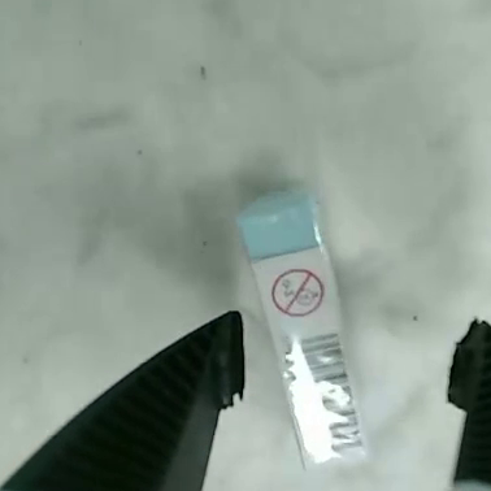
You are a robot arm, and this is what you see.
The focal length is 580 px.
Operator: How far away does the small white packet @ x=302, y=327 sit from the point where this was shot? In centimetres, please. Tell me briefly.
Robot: In this image, the depth of the small white packet @ x=302, y=327 is roughly 11.8 cm.
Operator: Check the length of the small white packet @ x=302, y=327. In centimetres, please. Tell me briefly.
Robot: The object referred to as the small white packet @ x=302, y=327 is roughly 6.0 cm long.
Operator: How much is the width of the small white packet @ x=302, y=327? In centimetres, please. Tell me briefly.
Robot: To fit around the small white packet @ x=302, y=327, the fingers should spread 1.4 cm.
